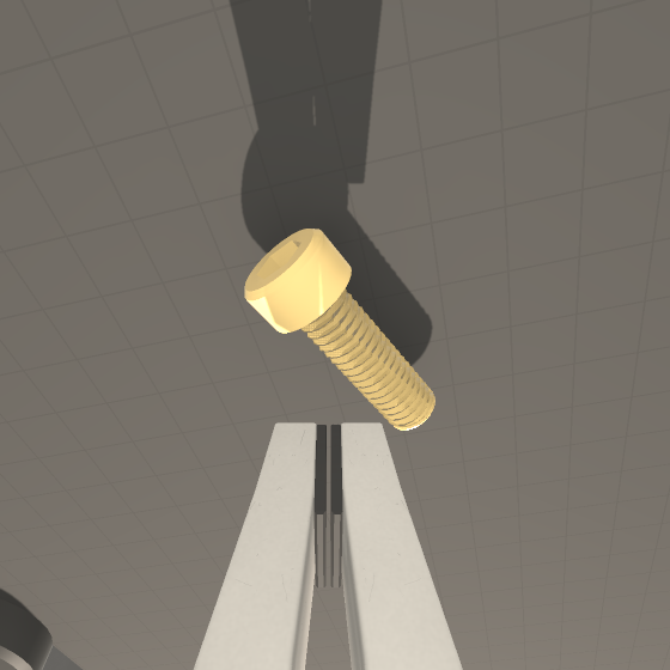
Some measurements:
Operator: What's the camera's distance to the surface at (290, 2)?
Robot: 10.0 cm.
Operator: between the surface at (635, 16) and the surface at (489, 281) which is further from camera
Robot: The surface at (489, 281).
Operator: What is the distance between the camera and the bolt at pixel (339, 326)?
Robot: 12.3 cm.
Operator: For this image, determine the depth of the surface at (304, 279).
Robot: 10.9 cm.
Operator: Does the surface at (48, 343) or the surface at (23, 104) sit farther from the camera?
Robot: The surface at (48, 343).
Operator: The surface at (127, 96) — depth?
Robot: 11.0 cm.
